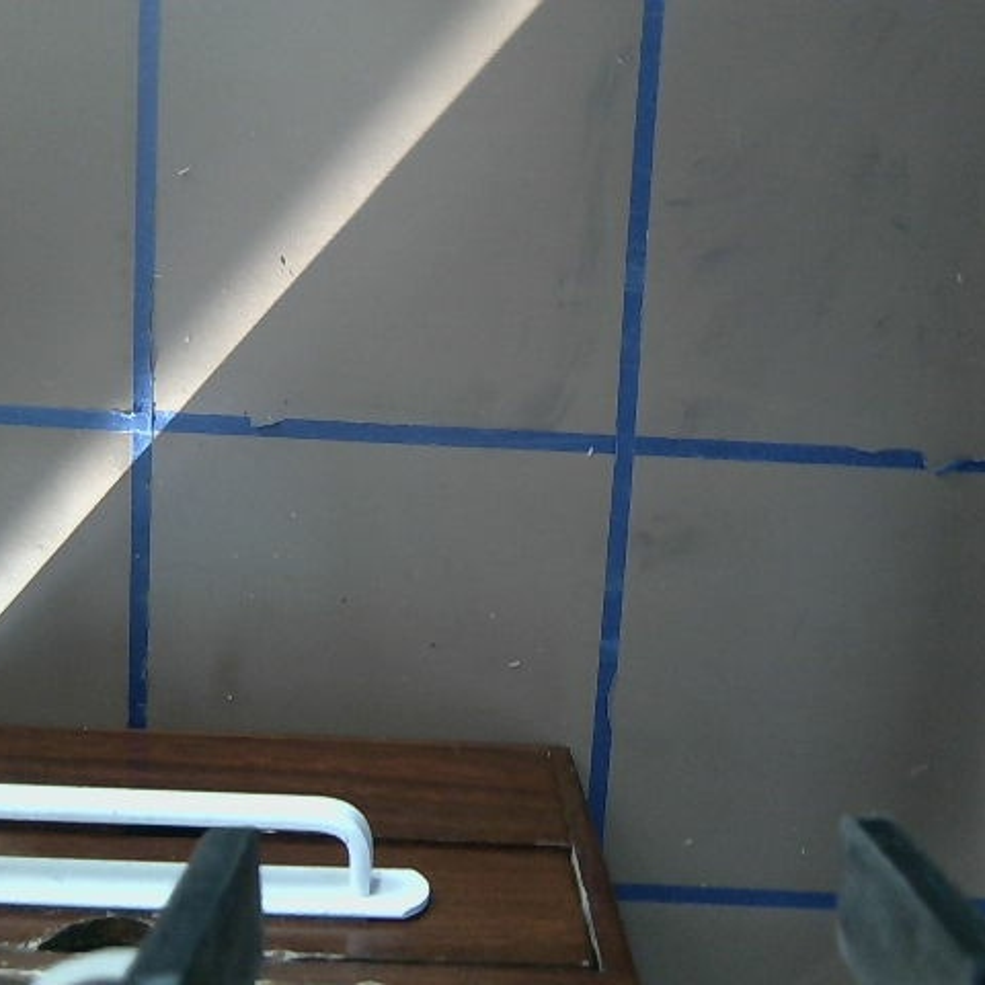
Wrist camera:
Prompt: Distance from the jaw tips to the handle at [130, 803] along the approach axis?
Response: 16.0 cm

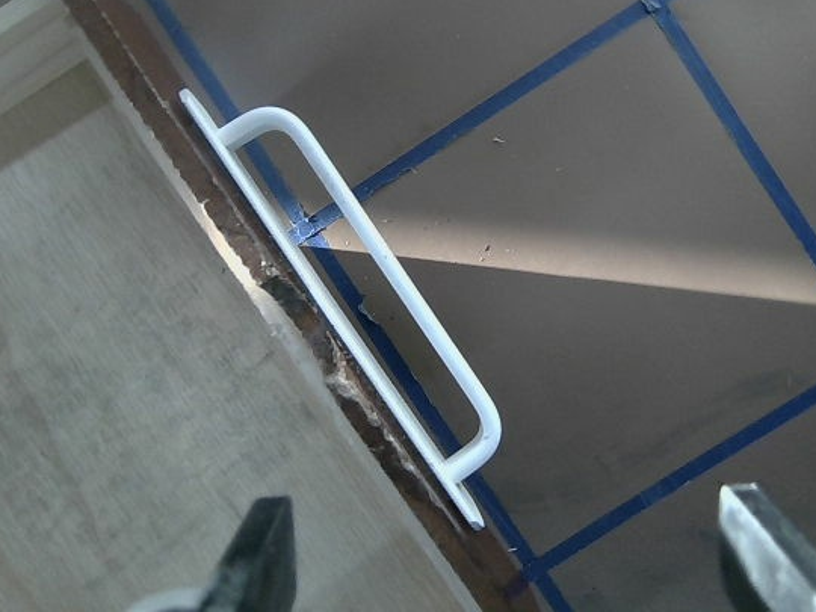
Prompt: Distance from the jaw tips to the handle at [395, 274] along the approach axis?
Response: 11.2 cm

